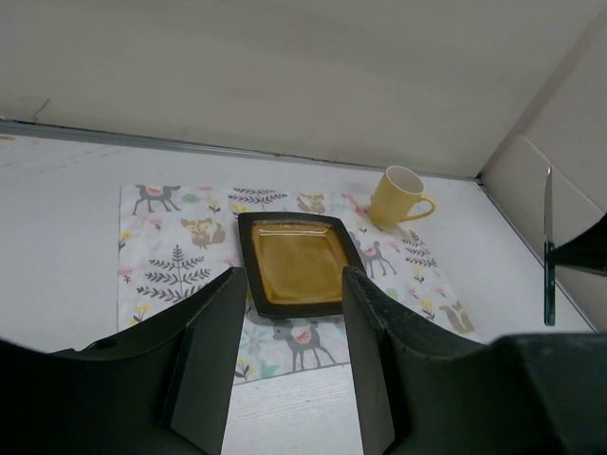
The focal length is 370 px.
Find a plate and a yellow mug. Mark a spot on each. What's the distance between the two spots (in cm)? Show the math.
Plate: pixel (296, 253), depth ≈ 60.9 cm
Yellow mug: pixel (399, 190), depth ≈ 66.8 cm
Difference across the image ≈ 21.5 cm
Depth difference = 66.8 − 60.9 = 5.9 cm
Distance = √(difference across the image² + depth difference²) = √(21.5² + 5.9²) = 22.3 cm
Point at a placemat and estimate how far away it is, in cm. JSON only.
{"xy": [177, 241], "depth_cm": 55.4}
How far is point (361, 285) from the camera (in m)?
0.117
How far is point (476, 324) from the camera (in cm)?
63.9
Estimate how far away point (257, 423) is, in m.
0.423
